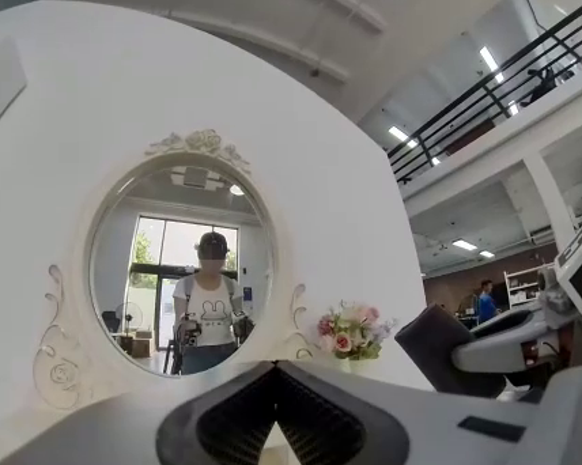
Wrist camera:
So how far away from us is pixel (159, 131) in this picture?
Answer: 523 mm
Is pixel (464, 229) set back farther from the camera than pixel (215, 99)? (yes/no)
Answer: yes
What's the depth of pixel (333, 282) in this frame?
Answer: 607 mm
